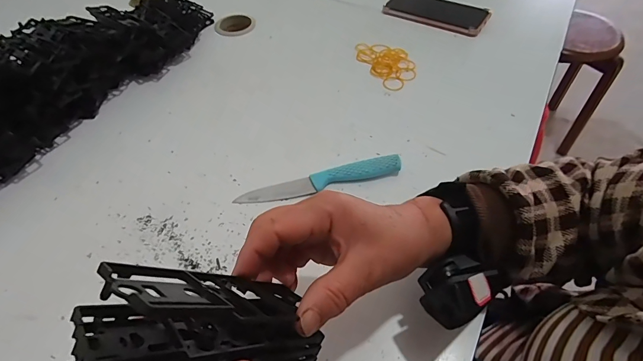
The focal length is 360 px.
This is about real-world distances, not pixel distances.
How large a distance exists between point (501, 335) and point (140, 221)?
402 millimetres

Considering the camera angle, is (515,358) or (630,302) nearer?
(630,302)

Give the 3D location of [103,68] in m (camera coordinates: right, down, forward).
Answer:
(-0.280, -0.144, 0.460)

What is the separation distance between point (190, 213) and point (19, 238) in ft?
0.561

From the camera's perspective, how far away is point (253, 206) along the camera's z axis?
0.377m

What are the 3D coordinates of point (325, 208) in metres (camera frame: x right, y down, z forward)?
(0.003, 0.016, 0.213)

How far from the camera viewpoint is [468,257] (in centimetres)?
26.3

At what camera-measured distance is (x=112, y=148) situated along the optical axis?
1.436ft

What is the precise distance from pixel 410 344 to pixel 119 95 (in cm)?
49.0

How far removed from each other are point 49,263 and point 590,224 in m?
0.479

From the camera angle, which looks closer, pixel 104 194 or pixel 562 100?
pixel 104 194

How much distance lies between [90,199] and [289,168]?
21.9 cm

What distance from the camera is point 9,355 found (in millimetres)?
293

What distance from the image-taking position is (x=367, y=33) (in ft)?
2.124

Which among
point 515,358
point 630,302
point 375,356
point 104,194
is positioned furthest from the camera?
point 104,194

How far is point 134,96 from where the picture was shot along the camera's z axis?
1.650 ft

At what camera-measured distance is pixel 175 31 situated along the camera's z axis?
53.4 centimetres

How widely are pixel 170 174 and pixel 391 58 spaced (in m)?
0.350

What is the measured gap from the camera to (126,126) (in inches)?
18.15

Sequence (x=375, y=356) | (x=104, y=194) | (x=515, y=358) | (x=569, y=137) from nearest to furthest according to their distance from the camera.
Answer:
1. (x=375, y=356)
2. (x=515, y=358)
3. (x=104, y=194)
4. (x=569, y=137)

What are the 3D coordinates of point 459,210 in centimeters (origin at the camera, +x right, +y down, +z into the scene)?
(9.7, 2.1, 25.1)

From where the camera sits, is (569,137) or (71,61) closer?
(71,61)

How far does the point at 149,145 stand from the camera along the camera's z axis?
43.9 centimetres
